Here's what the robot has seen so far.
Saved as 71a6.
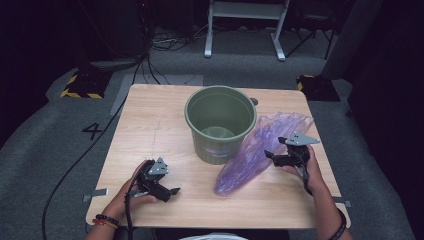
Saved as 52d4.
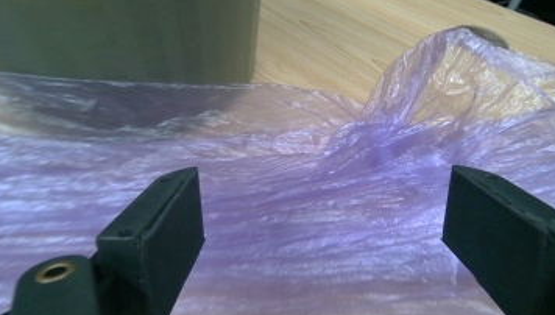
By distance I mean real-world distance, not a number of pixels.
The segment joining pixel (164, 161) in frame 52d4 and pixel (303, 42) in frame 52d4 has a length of 5.8 inches.
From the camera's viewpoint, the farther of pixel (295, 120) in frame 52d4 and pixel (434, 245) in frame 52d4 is pixel (295, 120) in frame 52d4.
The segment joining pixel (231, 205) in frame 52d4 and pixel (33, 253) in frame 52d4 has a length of 3.4 inches.
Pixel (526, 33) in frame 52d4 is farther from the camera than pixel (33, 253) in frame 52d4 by 5.9 inches.
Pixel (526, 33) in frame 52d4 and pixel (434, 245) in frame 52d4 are 10.2 inches apart.
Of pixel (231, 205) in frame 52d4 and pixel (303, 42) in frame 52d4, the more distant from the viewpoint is pixel (303, 42) in frame 52d4.
